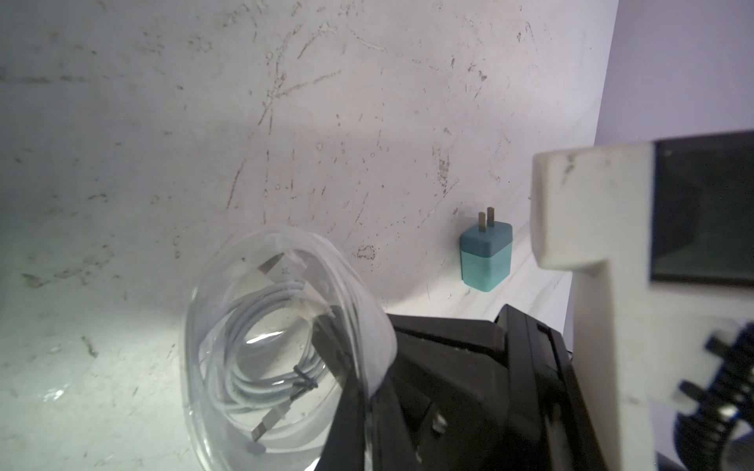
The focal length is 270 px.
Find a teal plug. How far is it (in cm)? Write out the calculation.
Position in the image: (488, 239)
Endpoints: (460, 249), (511, 249)
Size in the image = 511 - 460 = 51 px
Real size: about 4.2 cm
Depth = focal length * real size / size in the image = 270 * 4.2 / 51 = 22.2 cm
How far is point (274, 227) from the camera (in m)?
0.130
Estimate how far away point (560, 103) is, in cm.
30.3
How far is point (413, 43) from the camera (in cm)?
16.3
